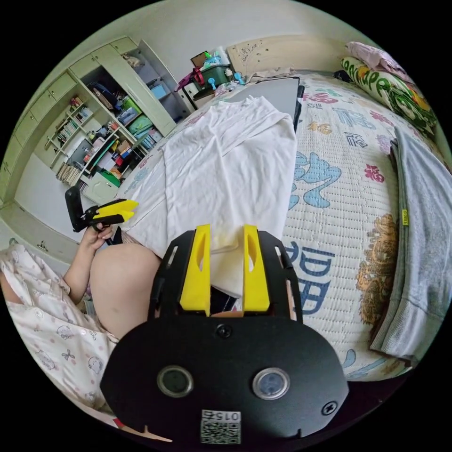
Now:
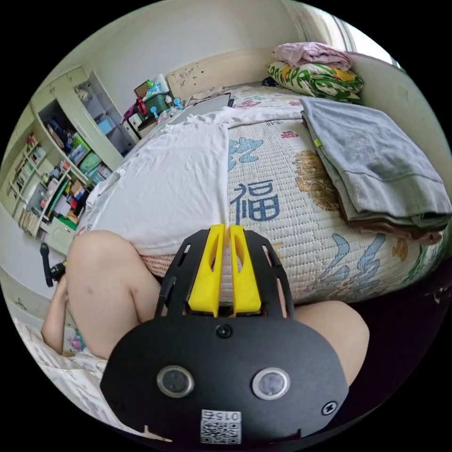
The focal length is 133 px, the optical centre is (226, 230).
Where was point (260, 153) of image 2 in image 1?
[333, 196]
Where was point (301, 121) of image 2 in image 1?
[388, 153]
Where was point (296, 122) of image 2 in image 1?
[383, 152]
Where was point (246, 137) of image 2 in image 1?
[320, 155]
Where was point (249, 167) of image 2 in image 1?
[313, 218]
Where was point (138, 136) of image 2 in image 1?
[193, 105]
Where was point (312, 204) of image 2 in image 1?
[357, 310]
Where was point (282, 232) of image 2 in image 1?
hidden
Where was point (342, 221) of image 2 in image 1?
[369, 338]
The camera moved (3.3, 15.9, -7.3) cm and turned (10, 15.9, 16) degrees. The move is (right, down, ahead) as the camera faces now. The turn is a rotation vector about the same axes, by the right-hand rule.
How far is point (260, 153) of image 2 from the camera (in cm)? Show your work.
Same point in image 1: (333, 196)
Lens distortion: too large to triangulate
Depth ≈ 36.8 cm
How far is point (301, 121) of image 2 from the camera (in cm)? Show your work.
Same point in image 1: (388, 153)
Lens distortion: too large to triangulate
Depth ≈ 42.3 cm
